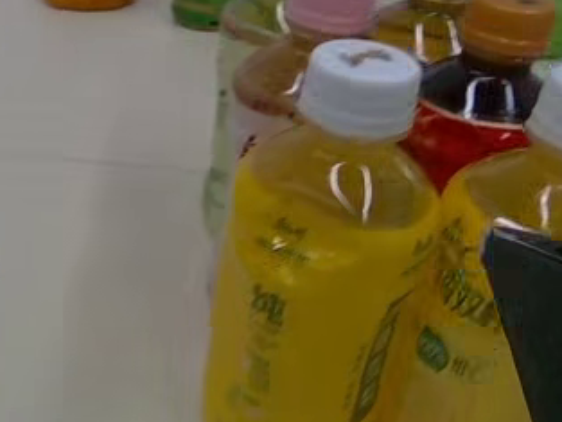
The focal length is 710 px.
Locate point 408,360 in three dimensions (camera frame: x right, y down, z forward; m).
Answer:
(0.040, 0.048, 0.237)

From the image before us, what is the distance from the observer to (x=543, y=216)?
19.6 centimetres

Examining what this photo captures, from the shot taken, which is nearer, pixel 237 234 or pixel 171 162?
pixel 237 234

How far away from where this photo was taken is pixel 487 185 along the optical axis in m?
0.21

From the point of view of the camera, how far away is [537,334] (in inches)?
3.70

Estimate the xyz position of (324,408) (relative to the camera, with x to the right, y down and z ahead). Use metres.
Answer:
(0.013, 0.062, 0.228)

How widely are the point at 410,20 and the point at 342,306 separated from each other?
15.5 centimetres

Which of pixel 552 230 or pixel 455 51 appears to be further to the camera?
pixel 455 51

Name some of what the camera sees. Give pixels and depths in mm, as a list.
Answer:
- yellow bottles [324,272]: 199 mm

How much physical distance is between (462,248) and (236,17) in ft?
0.52

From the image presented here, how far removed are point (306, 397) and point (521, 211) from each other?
0.277 ft

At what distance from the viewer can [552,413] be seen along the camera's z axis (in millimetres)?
91

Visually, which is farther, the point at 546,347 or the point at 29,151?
the point at 29,151

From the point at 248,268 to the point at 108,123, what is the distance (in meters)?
0.28

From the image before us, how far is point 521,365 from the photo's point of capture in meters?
0.10

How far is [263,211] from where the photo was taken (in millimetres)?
205

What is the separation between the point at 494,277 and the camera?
106 mm

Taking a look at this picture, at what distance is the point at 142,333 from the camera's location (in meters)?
0.31
